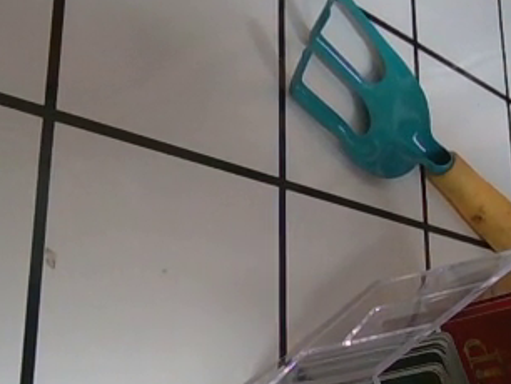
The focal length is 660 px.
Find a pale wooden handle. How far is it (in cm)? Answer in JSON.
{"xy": [493, 217], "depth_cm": 33.5}
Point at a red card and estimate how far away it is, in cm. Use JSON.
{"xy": [493, 334], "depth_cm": 23.8}
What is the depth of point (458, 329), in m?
0.239
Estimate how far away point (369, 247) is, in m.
0.292
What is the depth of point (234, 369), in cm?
23.0
